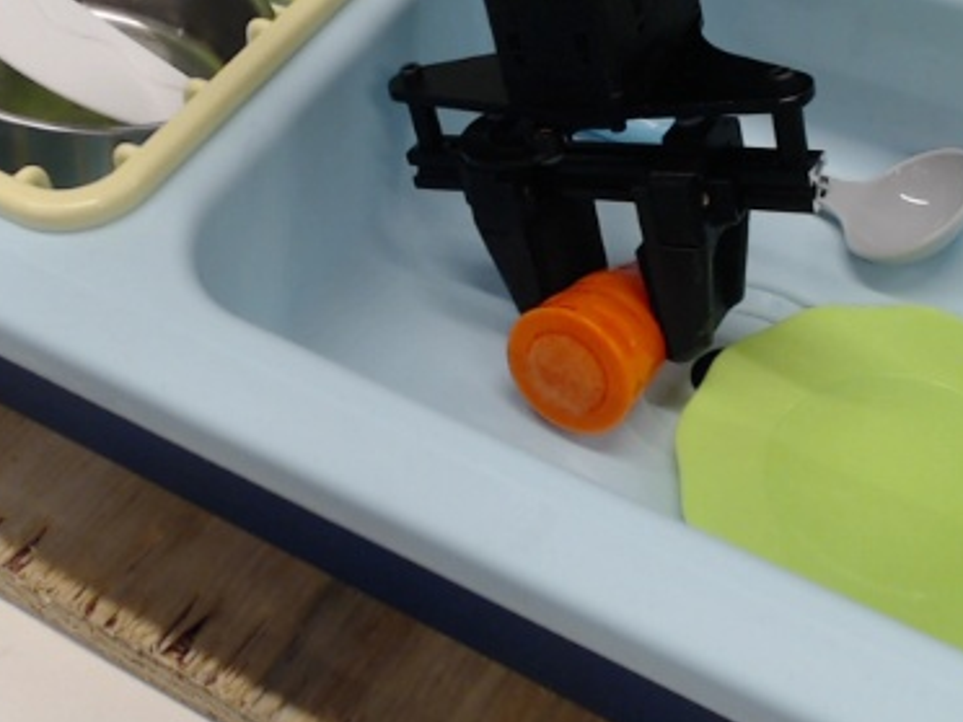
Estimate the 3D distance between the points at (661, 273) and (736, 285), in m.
0.030
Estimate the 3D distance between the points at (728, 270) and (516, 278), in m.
0.049
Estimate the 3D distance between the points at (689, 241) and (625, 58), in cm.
4.1
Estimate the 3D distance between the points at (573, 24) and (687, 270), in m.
0.059
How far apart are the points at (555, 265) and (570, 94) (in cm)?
5.4
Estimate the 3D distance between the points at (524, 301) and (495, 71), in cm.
5.5
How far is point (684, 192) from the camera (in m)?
0.328
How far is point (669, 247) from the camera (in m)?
0.338
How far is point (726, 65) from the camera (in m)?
0.333
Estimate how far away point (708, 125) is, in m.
0.335
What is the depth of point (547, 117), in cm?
33.7
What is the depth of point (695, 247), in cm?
33.5
